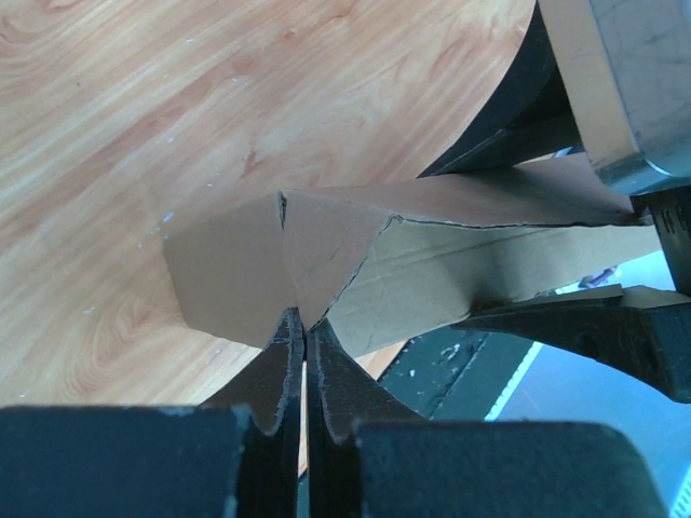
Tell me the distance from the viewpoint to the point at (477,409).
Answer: 45.1 cm
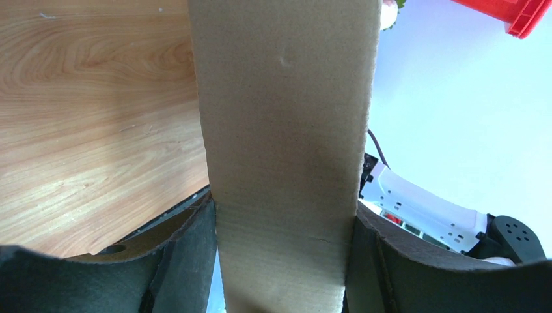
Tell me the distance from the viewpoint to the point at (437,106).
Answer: 71.4 cm
